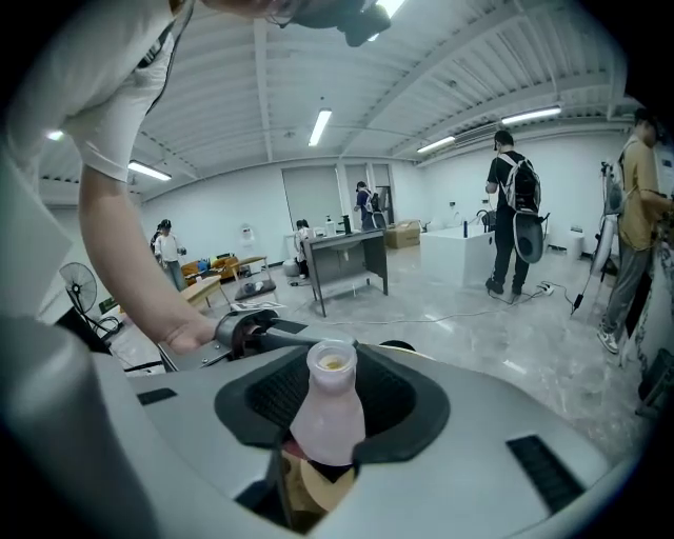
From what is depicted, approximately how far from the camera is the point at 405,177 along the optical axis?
490.3cm

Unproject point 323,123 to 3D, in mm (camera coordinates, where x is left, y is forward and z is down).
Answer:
(153, 2127, -2414)

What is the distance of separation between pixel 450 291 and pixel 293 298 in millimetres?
2000

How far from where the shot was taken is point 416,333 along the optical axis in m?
1.112

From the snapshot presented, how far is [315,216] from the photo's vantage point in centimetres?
445.9

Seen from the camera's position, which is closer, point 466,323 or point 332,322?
point 466,323

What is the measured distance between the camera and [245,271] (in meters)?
3.724

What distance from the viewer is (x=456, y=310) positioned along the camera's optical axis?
1232 mm

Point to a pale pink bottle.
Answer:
(330, 413)

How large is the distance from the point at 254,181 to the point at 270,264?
2.291 m

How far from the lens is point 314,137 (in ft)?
8.351

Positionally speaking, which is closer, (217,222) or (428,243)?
(428,243)

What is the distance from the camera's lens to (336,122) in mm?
2604

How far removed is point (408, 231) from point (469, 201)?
2.385m

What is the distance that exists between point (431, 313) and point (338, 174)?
4.467m

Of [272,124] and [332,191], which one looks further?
[332,191]

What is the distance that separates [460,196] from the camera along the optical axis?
12.984ft

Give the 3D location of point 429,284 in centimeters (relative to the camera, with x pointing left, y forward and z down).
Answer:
(-121.7, 182.4, 22.4)
